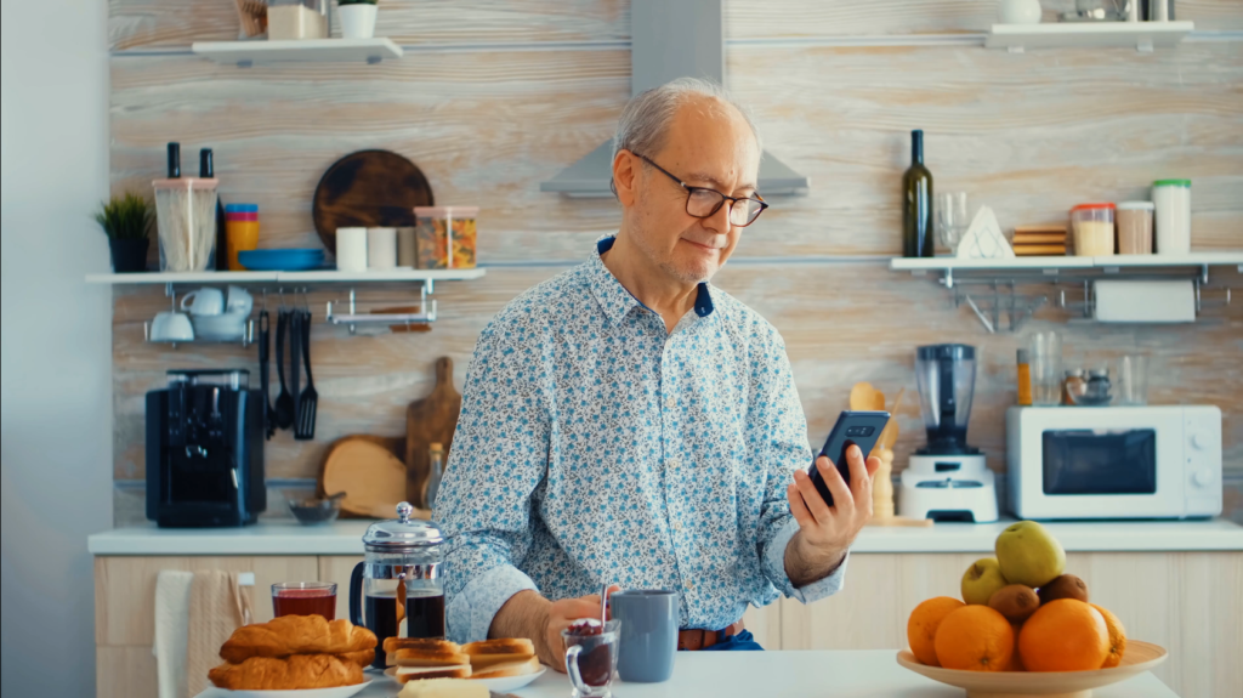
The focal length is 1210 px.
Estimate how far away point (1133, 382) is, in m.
3.285
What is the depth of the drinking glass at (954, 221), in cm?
334.4
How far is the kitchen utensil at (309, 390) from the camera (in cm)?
347.7
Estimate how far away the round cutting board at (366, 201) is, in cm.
348.8
